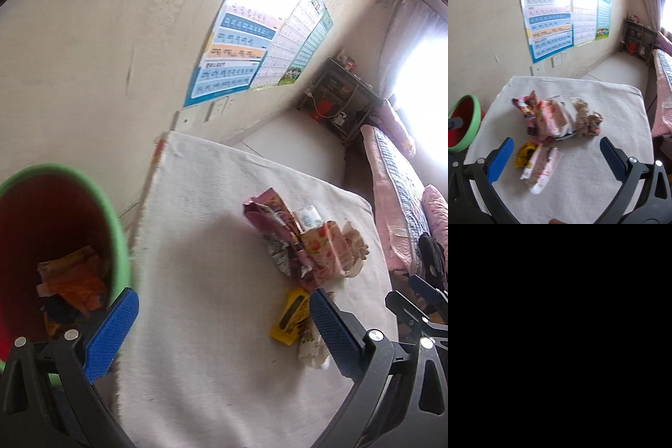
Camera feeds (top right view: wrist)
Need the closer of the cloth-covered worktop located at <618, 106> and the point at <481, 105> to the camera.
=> The cloth-covered worktop located at <618, 106>
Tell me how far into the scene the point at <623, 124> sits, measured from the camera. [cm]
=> 26 centimeters
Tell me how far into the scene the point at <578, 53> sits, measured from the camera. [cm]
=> 85 centimeters
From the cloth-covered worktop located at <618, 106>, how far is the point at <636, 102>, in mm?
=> 92 millimeters
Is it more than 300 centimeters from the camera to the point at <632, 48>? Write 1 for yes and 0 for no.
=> 0
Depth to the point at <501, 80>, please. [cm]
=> 50 centimeters
